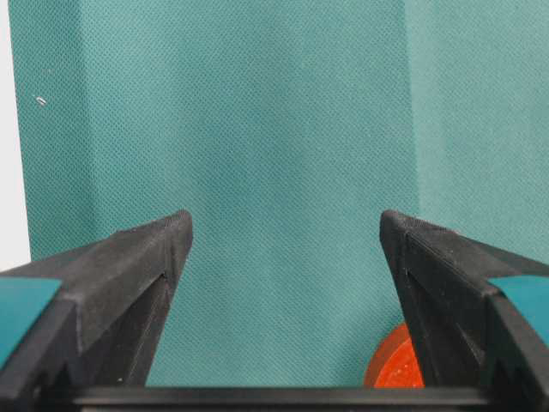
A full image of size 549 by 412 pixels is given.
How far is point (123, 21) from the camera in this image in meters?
0.219

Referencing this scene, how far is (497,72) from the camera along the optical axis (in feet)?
0.719

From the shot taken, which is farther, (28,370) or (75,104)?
(75,104)

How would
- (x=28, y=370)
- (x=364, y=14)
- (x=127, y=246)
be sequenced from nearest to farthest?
(x=28, y=370) < (x=127, y=246) < (x=364, y=14)

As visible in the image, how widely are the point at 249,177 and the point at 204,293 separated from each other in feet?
0.165

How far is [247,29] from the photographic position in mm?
219

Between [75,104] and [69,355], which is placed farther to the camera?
[75,104]

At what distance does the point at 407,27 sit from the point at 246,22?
0.064m

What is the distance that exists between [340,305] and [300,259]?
24mm

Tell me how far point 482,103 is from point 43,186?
0.592 feet

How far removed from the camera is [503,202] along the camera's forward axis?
0.220 metres

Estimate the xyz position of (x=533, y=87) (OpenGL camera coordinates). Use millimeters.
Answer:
(108, 47, -219)

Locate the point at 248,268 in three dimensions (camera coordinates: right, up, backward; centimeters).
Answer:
(-0.7, -2.7, -22.1)

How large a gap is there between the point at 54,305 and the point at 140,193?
5.13 inches

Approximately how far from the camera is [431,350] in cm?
12.7

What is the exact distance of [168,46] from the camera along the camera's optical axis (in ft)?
0.720

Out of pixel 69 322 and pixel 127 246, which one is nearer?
pixel 69 322

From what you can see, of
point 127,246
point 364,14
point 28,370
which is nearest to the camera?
point 28,370

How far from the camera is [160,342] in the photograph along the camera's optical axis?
222mm

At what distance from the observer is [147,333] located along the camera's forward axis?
13.3cm

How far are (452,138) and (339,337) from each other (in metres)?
0.093

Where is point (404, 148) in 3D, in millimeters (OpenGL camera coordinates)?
(56, 22, -220)

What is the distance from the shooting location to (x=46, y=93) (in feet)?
0.722
